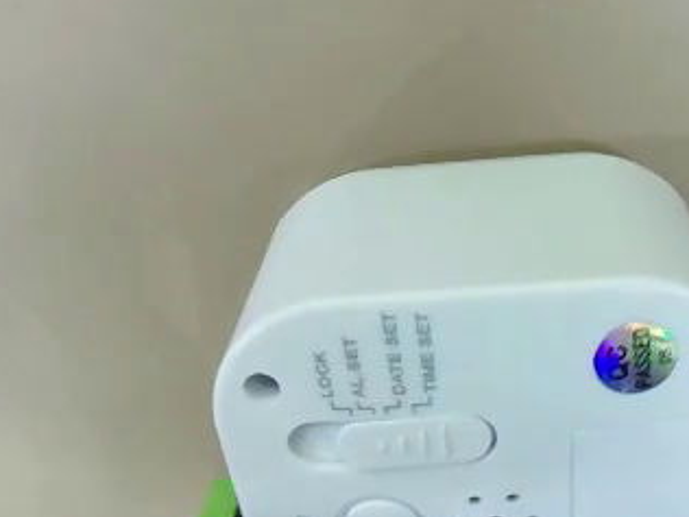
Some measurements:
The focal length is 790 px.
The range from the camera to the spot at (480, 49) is 12 centimeters.
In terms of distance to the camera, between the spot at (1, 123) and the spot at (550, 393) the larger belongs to the spot at (1, 123).
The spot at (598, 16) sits 11 centimeters from the camera.
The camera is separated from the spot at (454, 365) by 9 centimeters.
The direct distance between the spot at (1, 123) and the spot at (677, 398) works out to 12 centimeters.
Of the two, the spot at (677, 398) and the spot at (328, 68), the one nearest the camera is the spot at (677, 398).
